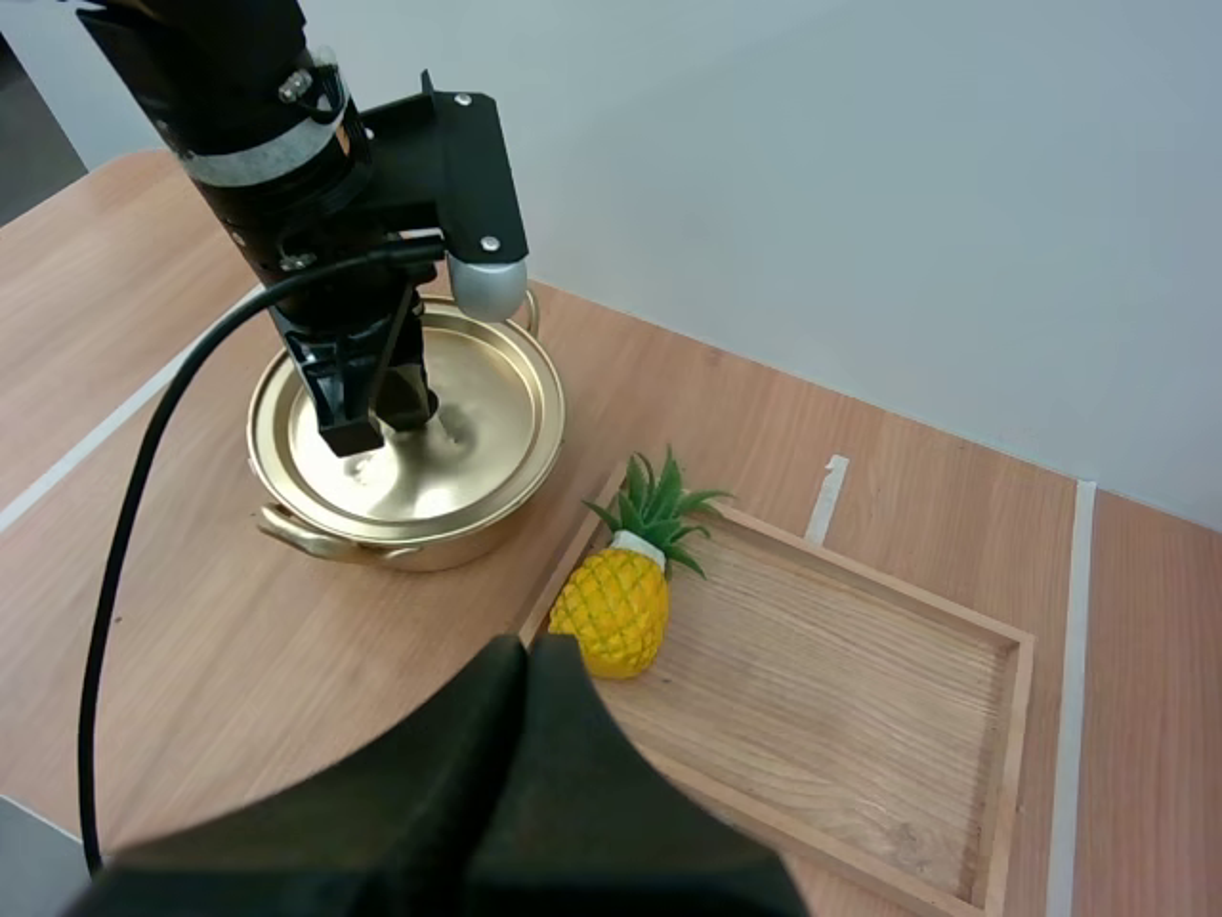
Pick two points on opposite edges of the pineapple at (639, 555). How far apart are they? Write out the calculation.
Actual size ≈ 12.3 cm
Edges: (600, 675), (672, 457)
Apparent size = √((672 − 600)² + (675 − 457)²) = 230 px
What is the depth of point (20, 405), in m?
0.482
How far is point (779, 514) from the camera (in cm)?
47.4
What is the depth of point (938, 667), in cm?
41.2
